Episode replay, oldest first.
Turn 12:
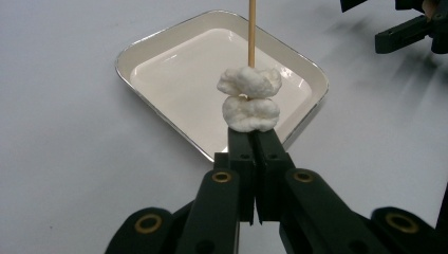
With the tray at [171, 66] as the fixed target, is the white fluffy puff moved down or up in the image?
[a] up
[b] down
a
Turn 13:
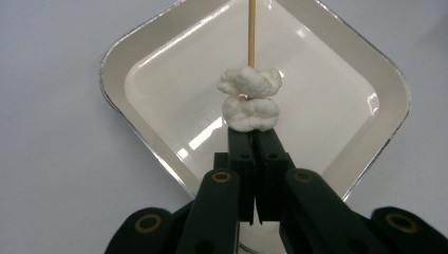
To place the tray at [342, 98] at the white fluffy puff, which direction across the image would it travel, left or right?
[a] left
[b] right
a
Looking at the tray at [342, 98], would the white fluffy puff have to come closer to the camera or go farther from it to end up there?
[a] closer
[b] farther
b
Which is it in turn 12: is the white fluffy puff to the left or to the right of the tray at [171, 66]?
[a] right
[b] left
a
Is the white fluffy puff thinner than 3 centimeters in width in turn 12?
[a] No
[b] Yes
b
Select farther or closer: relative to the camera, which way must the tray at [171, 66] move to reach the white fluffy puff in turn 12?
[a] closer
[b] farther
a
